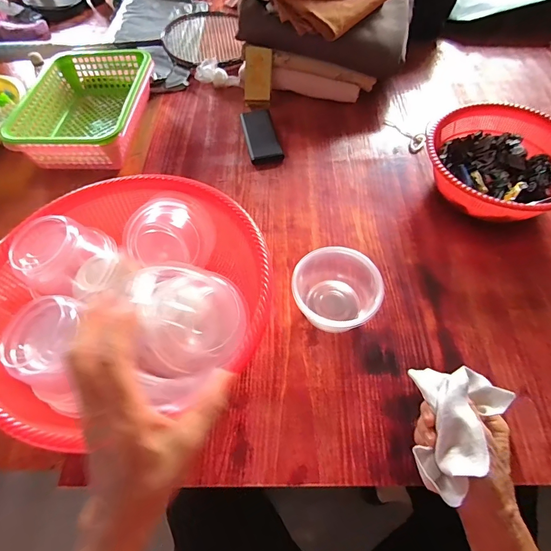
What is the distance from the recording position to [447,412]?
1.177 ft

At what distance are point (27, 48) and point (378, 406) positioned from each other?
3.434ft

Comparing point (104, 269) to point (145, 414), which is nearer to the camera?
point (145, 414)

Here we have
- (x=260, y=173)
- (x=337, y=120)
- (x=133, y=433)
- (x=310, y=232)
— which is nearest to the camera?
(x=133, y=433)

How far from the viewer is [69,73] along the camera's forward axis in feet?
2.554

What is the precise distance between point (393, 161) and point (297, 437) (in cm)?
50.1

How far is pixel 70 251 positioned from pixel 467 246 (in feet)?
1.876

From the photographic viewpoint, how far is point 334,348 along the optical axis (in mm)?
513

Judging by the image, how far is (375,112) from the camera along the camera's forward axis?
2.506 feet

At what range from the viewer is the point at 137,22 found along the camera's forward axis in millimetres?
947

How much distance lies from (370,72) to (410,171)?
23.6 cm

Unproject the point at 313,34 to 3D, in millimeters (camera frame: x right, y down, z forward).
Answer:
(72, -459, 694)

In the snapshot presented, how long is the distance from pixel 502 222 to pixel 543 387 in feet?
0.833

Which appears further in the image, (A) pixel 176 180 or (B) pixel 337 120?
(B) pixel 337 120

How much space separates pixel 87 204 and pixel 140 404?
0.376m

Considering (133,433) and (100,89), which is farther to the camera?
(100,89)

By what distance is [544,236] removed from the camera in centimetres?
59.7

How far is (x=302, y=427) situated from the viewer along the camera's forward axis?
0.464m

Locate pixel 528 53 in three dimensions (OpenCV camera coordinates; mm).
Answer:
(589, -519, 862)

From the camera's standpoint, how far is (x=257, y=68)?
75.7cm

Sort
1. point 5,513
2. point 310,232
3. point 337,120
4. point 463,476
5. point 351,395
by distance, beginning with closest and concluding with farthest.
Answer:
point 463,476 < point 351,395 < point 310,232 < point 337,120 < point 5,513

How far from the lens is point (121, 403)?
0.750 ft

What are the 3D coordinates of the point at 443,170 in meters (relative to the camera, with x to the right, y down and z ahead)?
(0.253, -0.159, 0.561)
